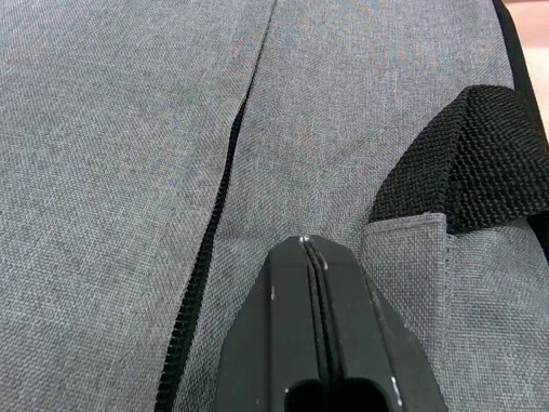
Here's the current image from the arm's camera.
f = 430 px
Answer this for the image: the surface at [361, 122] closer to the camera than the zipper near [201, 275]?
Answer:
Nope
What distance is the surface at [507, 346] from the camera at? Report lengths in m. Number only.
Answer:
0.085
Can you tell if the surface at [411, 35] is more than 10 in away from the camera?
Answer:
Nope
